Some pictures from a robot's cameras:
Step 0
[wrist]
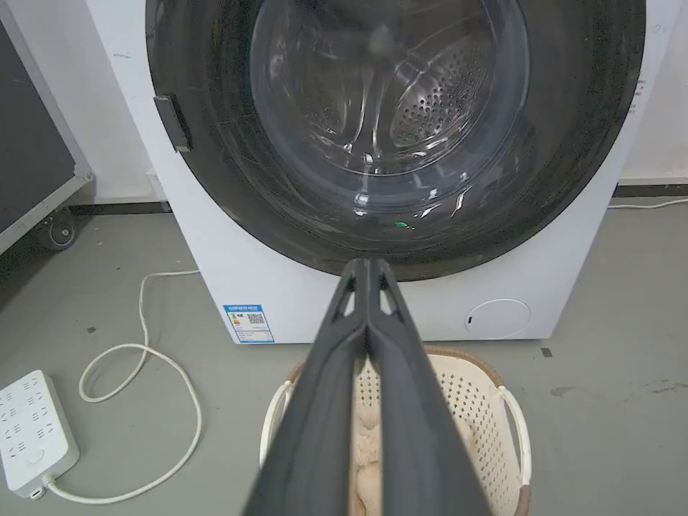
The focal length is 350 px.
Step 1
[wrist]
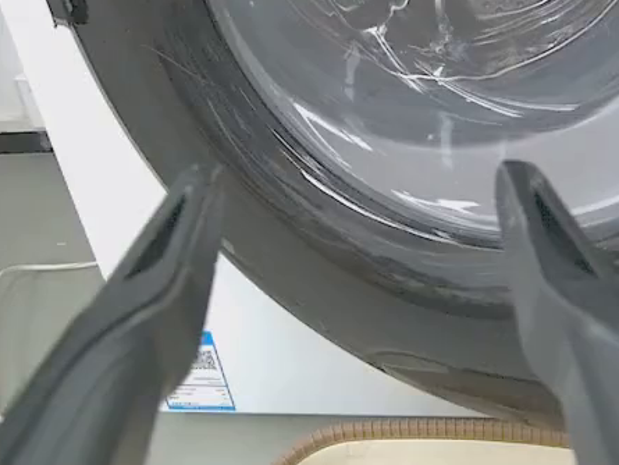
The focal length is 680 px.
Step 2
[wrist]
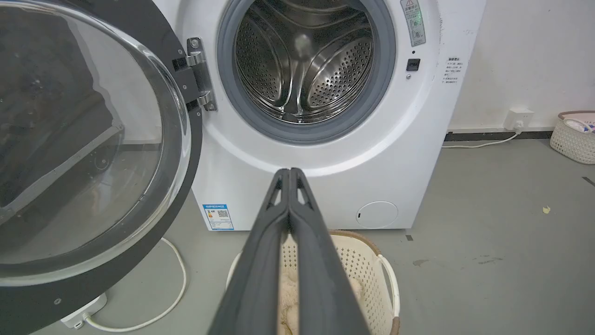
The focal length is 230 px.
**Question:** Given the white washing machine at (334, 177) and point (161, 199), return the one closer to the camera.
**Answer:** Point (161, 199)

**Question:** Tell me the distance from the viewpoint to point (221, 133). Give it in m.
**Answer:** Around 0.517 meters

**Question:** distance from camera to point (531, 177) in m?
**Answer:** Around 0.827 meters

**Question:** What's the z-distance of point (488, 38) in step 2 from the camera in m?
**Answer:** Around 0.827 meters

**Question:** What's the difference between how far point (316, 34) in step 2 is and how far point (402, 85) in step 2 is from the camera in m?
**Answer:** Around 0.263 meters

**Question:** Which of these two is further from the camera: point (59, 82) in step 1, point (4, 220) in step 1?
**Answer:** Point (4, 220) in step 1

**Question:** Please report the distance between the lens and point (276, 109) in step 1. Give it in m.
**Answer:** Around 0.455 meters

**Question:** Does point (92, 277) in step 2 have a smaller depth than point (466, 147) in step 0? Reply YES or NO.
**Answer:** YES

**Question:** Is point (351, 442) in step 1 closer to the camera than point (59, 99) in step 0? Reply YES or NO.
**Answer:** YES

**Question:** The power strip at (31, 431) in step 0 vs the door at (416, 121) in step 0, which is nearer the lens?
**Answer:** The door

